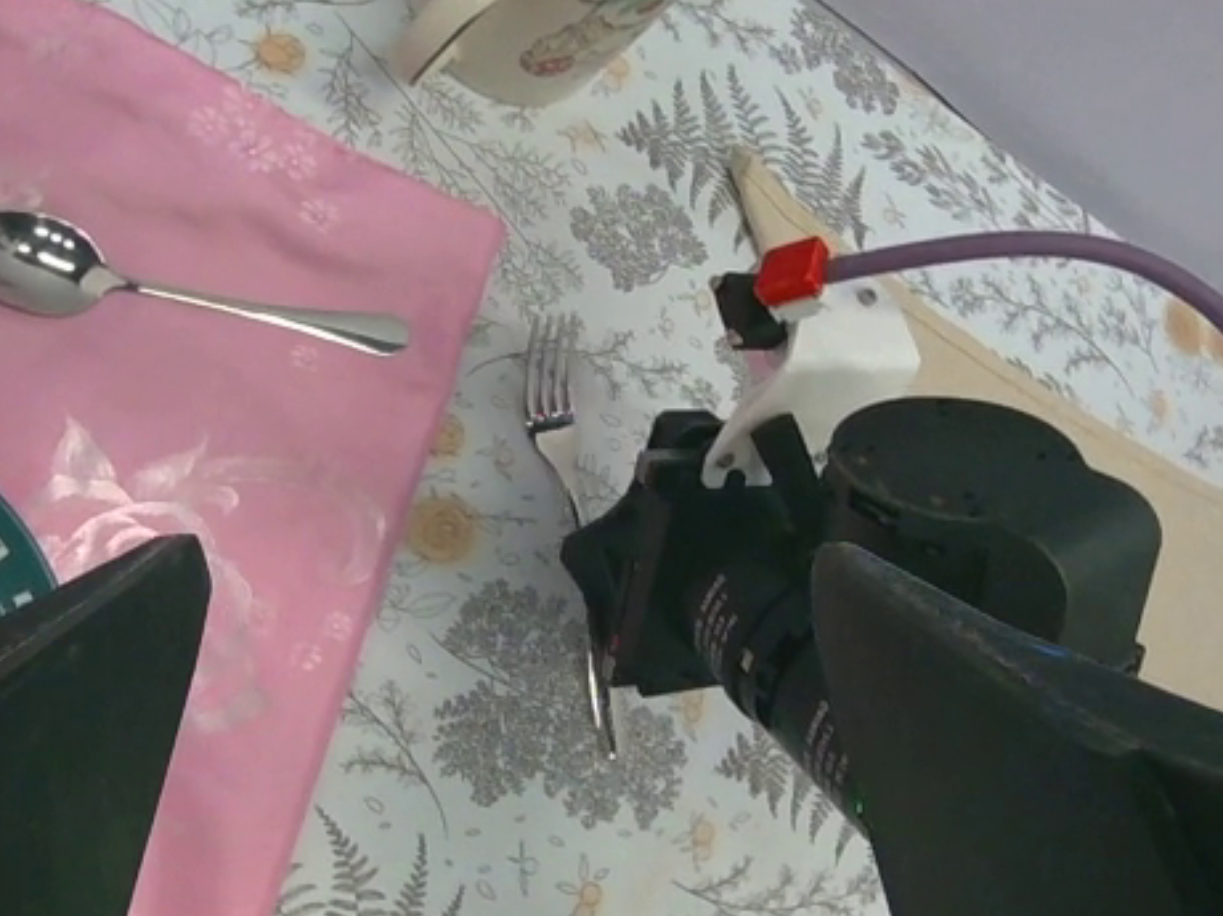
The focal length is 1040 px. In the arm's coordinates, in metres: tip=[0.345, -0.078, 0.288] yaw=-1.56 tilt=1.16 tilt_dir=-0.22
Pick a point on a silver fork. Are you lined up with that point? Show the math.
Silver fork: pixel (550, 418)
Spot straight below the gripper: (175, 633)
Gap right in the image ≈ 0.152 m
Gap up in the image ≈ 0.097 m
Image right, in the arm's axes = (cos(yaw), sin(yaw)) = (cos(-1.56), sin(-1.56)) = (0.011, -1.000)
Image up, in the arm's axes = (-sin(yaw), cos(yaw)) = (1.000, 0.011)
Move = gap right × image right + gap up × image up = 0.152 × (0.011, -1.000) + 0.097 × (1.000, 0.011) = (0.099, -0.151) m
New position = tip + move = (0.345, -0.078) + (0.099, -0.151) = (0.444, -0.229) m
Distance to move = √(0.099² + (-0.151)²) = 0.181 m
Lined up (within 0.02 m)? 0.181 ≥ 0.02, so no
